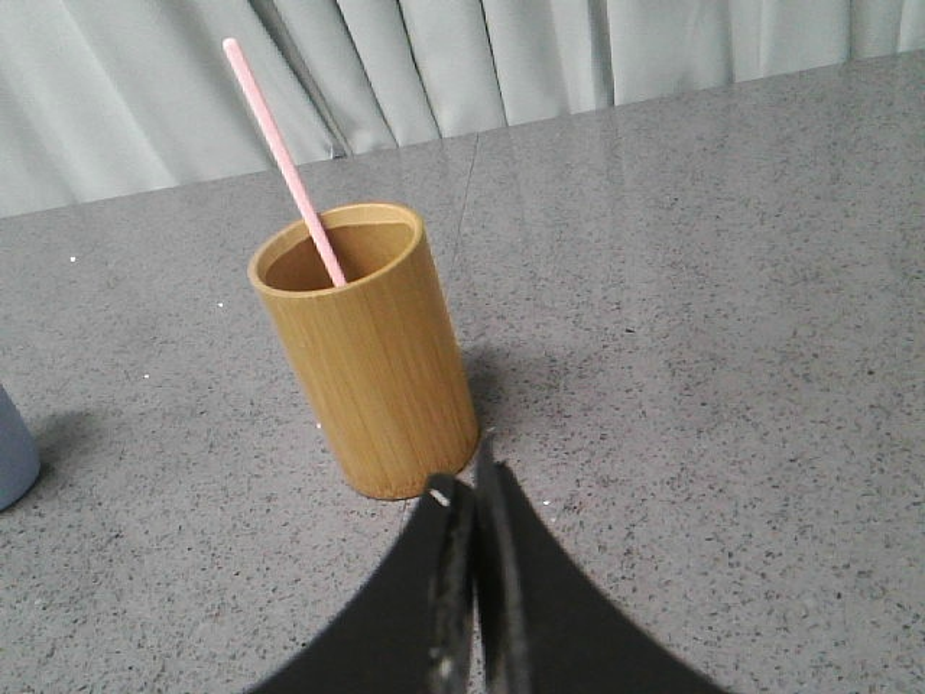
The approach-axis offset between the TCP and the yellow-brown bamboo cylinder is 19cm.
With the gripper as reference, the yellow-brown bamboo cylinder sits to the left.
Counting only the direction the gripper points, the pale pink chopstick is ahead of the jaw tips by 24cm.
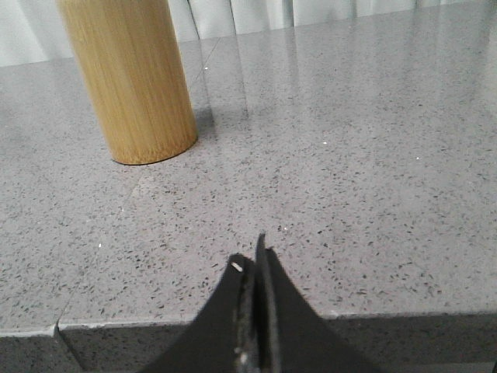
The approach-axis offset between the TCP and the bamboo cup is 20cm.
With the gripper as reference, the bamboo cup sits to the left.
